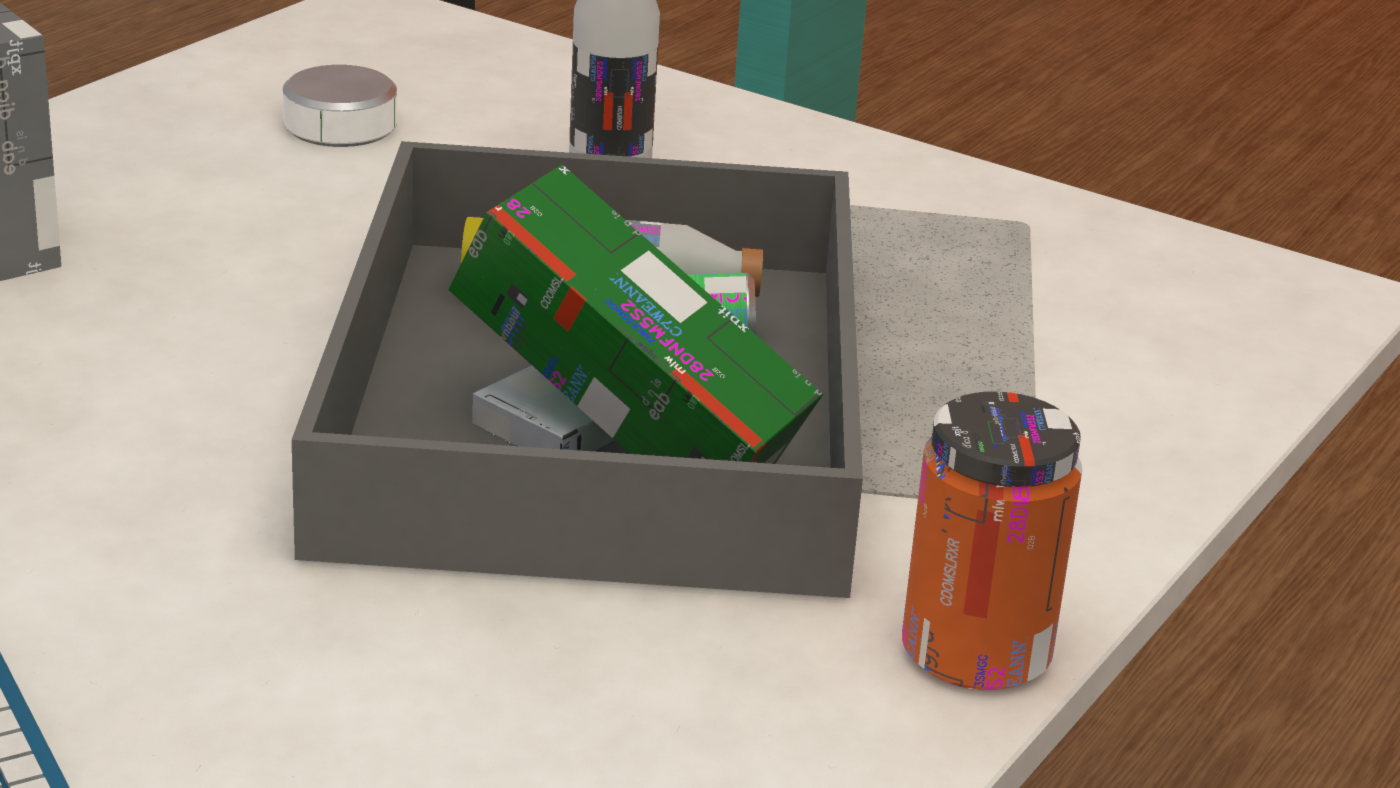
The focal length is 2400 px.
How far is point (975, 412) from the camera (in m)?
1.203
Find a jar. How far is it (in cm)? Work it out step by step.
Pixel: (992, 540)
Endpoints: (967, 687), (1013, 393)
Size in the image = sqrt((1013 - 967)**2 + (687 - 393)**2) = 298 px
True size ~ 15.1 cm
Distance = focal length * true size / size in the image = 2400 * 15.1 / 298 = 121.6 cm
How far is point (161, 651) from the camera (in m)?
1.218
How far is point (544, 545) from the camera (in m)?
1.285
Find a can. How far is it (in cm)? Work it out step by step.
Pixel: (340, 105)
Endpoints: (283, 106), (396, 106)
Size in the image = 396 - 283 = 113 px
True size ~ 8.3 cm
Distance = focal length * true size / size in the image = 2400 * 8.3 / 113 = 176.3 cm
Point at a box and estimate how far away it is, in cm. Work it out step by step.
Pixel: (627, 330)
Endpoints: (573, 402), (686, 274)
Size in the image = sqrt((686 - 573)**2 + (402 - 274)**2) = 171 px
True size ~ 9.7 cm
Distance = focal length * true size / size in the image = 2400 * 9.7 / 171 = 136.1 cm
